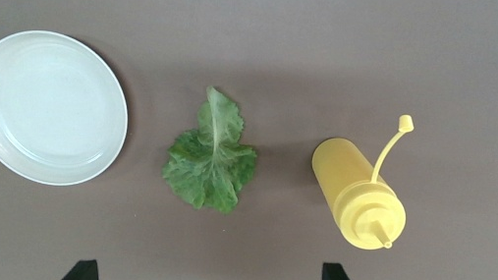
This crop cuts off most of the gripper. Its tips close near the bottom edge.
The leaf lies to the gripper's left.
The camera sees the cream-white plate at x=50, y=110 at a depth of 49.1 cm.
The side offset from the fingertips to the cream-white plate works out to 23.1 cm to the left.
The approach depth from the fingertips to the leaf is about 33.1 cm.
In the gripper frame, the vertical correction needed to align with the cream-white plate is 5.2 cm up.
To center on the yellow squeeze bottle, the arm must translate right.
